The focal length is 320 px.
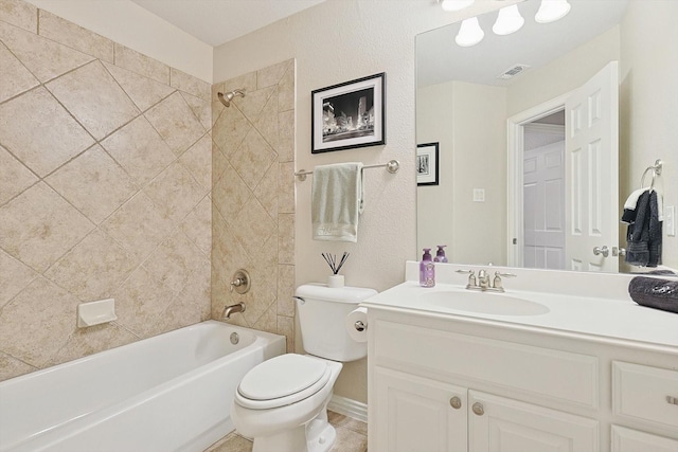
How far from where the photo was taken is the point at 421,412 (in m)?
1.12

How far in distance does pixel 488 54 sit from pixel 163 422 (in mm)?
2166

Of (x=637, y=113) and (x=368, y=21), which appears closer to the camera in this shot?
(x=637, y=113)

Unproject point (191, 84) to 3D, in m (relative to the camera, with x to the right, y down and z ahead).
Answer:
(-1.04, -1.00, 2.28)

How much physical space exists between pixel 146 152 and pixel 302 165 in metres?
0.97

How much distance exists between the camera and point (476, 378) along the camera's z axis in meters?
1.02

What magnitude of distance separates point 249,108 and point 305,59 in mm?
509

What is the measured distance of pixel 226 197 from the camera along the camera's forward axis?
2324 mm

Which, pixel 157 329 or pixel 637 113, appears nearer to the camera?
pixel 637 113

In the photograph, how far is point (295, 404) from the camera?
1227 millimetres

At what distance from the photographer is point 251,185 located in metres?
2.19

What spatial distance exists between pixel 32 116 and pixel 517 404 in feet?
7.68

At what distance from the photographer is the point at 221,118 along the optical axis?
236 cm

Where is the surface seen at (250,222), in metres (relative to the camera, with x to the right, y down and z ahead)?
(-0.60, -0.02, 2.20)

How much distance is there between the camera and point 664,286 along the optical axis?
1.06 metres

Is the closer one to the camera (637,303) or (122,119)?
(637,303)

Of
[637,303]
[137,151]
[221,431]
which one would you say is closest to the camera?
[637,303]

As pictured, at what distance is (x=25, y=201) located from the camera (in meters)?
1.54

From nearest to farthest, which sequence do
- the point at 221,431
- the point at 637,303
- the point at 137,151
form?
the point at 637,303
the point at 221,431
the point at 137,151

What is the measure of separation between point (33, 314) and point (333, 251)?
151 centimetres

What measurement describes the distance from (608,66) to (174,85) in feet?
7.71

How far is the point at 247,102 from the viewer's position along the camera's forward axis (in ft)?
7.28

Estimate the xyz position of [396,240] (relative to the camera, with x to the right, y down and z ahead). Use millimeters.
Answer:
(304, 78, 1708)
